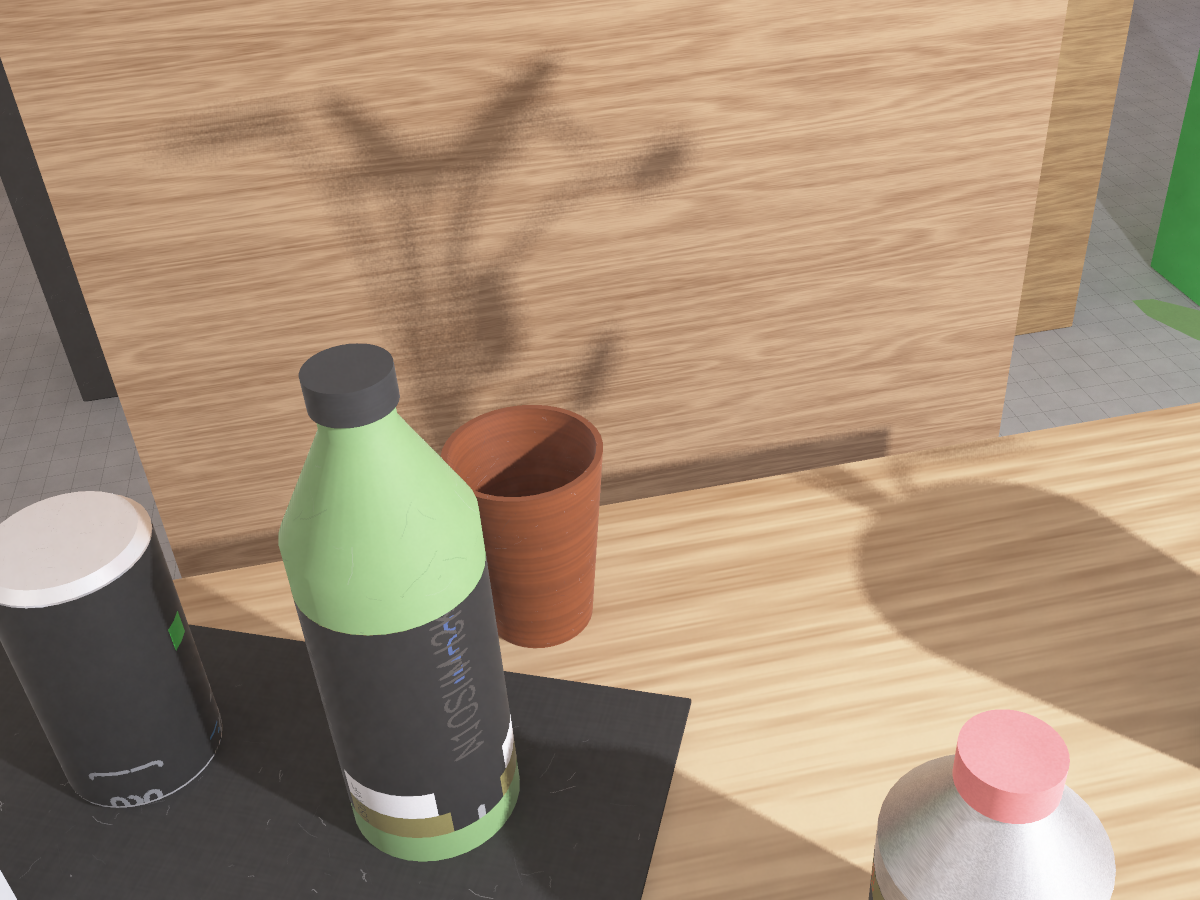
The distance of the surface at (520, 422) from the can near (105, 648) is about 205 mm.
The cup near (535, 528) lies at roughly 527 mm from the camera.
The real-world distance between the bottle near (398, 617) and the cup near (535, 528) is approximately 126 mm.
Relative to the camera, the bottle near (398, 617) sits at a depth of 410 mm.
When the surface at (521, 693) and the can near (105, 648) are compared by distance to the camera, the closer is the can near (105, 648).
